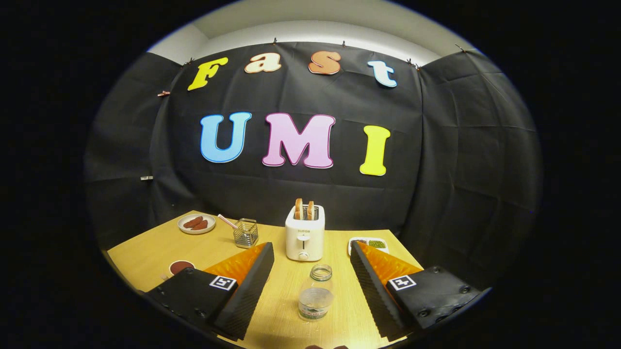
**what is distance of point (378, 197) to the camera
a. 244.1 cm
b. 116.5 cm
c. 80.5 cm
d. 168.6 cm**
c

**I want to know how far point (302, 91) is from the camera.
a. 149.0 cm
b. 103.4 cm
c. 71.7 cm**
c

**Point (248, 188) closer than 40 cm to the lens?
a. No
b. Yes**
a

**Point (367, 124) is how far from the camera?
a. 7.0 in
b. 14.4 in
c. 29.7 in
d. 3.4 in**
c

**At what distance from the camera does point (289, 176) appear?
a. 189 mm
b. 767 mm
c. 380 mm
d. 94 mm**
b

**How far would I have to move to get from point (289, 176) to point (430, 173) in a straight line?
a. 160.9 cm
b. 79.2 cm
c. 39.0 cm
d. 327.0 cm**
b

